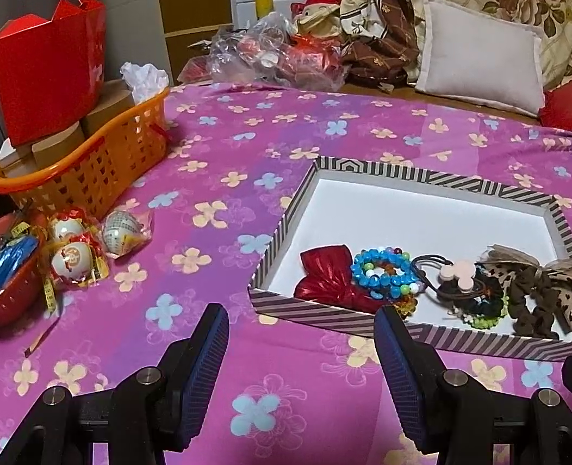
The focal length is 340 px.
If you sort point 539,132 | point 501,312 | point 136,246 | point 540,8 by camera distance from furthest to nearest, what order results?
1. point 540,8
2. point 539,132
3. point 136,246
4. point 501,312

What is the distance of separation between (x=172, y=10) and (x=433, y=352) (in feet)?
4.940

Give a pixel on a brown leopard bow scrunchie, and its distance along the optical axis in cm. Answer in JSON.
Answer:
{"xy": [546, 294], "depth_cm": 24.6}

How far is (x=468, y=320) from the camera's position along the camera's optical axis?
26.1 centimetres

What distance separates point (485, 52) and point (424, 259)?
0.841 m

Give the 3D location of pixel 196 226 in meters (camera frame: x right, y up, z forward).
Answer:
(-0.110, 0.007, 0.402)

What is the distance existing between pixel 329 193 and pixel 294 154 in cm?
12.8

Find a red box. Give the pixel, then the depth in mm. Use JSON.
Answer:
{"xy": [49, 68], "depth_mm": 308}

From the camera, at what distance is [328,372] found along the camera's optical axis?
25.2 centimetres

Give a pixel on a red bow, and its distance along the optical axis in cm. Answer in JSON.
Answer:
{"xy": [326, 278], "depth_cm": 29.9}

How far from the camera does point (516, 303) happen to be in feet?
0.842

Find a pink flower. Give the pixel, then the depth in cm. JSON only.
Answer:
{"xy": [462, 269], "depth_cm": 28.8}

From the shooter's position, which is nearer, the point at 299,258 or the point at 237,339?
the point at 237,339

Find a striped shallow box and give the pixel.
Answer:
[418,329]

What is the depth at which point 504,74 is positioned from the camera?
0.737 meters

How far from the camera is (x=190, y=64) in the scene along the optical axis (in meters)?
0.943

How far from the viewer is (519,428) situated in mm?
58

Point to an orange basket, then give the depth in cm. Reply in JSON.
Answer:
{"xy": [87, 166], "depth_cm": 38.2}

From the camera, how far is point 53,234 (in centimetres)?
33.8

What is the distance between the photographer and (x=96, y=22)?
0.348 meters

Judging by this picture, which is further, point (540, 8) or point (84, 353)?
point (540, 8)

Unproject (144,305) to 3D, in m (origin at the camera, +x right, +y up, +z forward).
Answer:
(-0.146, -0.074, 0.317)

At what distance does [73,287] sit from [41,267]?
0.156ft
